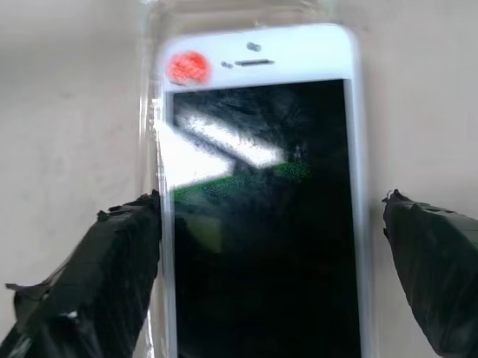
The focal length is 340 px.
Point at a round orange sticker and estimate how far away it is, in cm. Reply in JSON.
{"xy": [189, 66], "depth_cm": 9.5}
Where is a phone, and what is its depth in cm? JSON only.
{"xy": [262, 182], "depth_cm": 9.3}
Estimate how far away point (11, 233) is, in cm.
10.4
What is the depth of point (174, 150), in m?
0.095
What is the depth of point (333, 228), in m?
0.093
